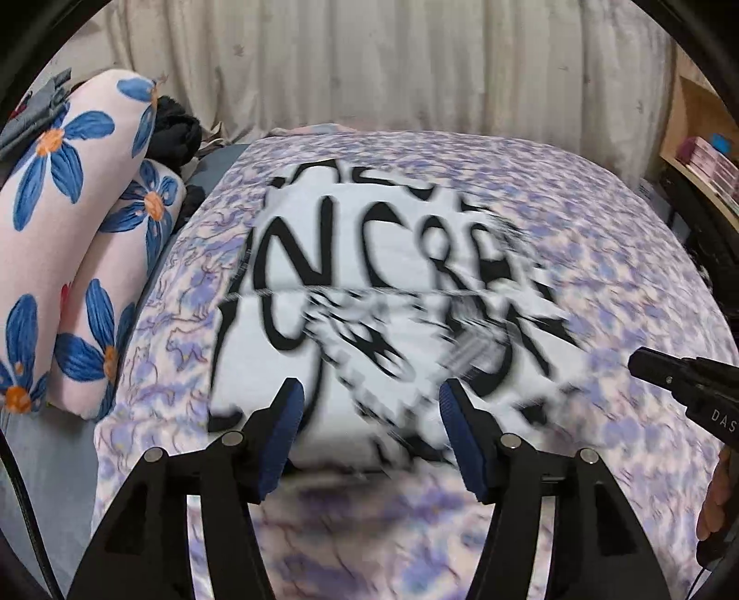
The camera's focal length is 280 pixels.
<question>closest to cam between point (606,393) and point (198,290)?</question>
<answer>point (606,393)</answer>
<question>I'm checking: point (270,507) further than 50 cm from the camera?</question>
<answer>no</answer>
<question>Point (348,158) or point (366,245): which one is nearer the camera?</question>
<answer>point (366,245)</answer>
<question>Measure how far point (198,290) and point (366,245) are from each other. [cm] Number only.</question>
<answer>34.7</answer>
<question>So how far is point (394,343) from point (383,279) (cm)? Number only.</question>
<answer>5.6</answer>
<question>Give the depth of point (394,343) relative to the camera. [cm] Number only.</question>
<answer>20.3</answer>
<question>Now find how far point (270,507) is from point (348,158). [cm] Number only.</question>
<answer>80.3</answer>
